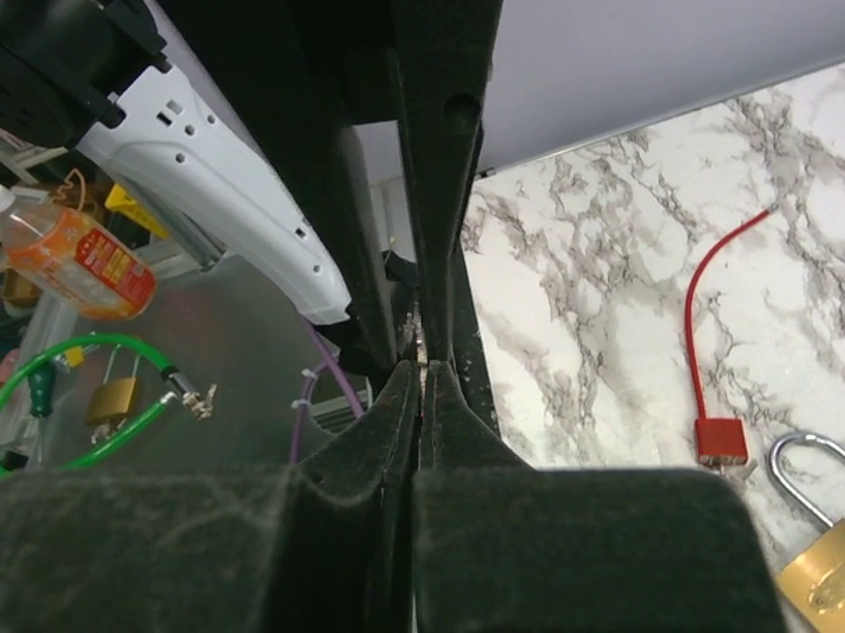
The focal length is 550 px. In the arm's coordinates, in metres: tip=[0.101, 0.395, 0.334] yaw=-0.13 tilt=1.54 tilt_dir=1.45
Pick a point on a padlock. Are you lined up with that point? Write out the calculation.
Padlock: pixel (838, 583)
Spot straight below the gripper: (559, 590)
Error right in the picture ≈ 0.174 m
Error up in the picture ≈ -0.009 m
Picture right, in the arm's axes = (cos(yaw), sin(yaw)) = (cos(-0.13), sin(-0.13)) = (0.992, -0.130)
Picture up, in the arm's axes = (-sin(yaw), cos(yaw)) = (0.130, 0.992)
Move = error right * picture right + error up * picture up = 0.174 * (0.992, -0.130) + (-0.009) * (0.130, 0.992) = (0.171, -0.032) m
New position = tip + move = (0.101, 0.395) + (0.171, -0.032) = (0.272, 0.363) m
Length of the move = sqrt(0.171^2 + (-0.032)^2) = 0.174 m
Lined up (within 0.02 m)? 0.174 >= 0.02, so no
